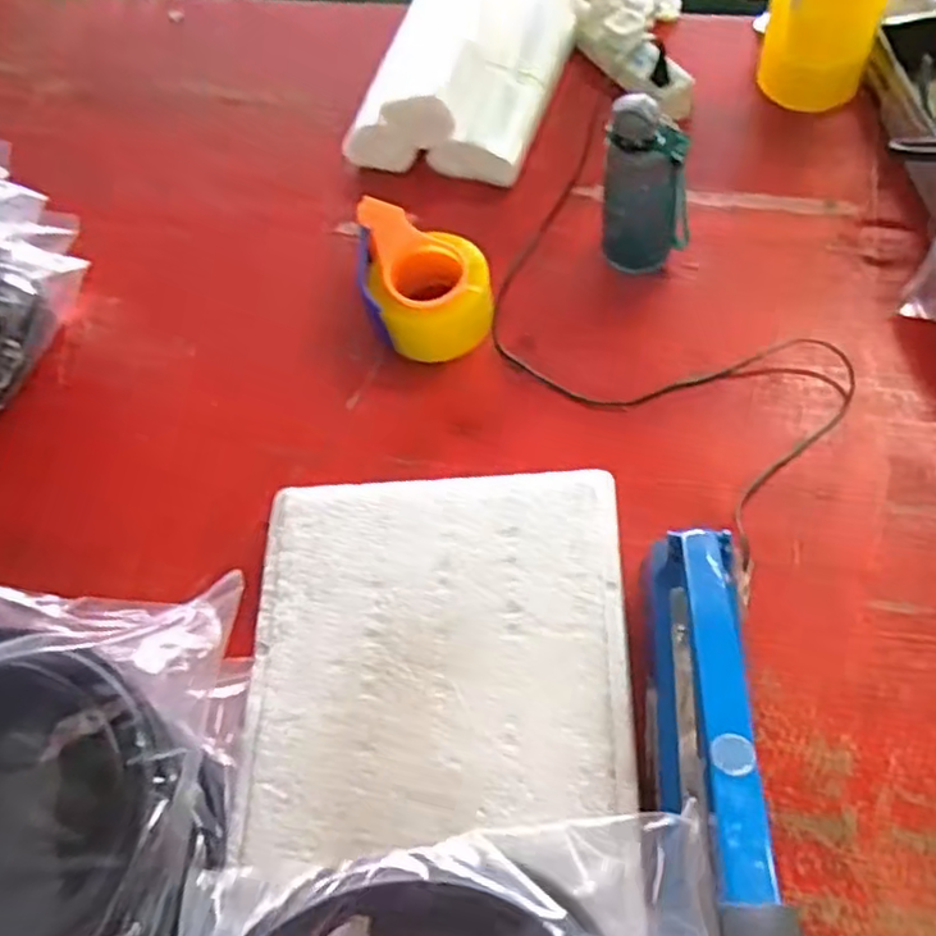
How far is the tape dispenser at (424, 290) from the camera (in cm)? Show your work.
Edges: (402, 208), (403, 357)
Actual size ≈ 14.9 cm
Size in pixels = √((403 - 402)² + (357 - 208)²) = 149 px
Focal length ≈ 790 px
Distance from the camera = focal length × actual size / size in pixels = 790 × 14.9 / 149 = 79.0 cm
